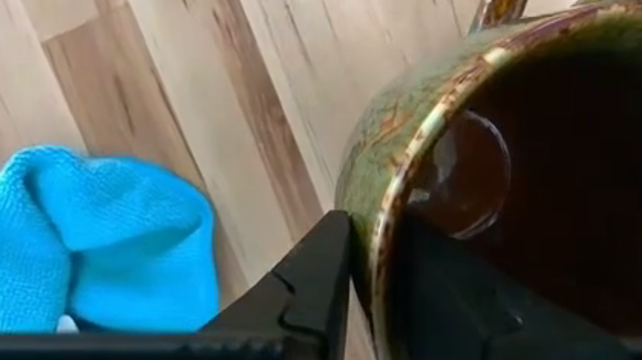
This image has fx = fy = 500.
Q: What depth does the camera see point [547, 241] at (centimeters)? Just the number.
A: 15.3
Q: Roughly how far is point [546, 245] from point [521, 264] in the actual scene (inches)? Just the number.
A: 0.4
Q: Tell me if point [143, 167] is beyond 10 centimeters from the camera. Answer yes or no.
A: yes
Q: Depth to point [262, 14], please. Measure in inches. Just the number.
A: 8.1
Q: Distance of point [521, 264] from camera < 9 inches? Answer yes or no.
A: yes
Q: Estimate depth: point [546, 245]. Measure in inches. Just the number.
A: 6.0
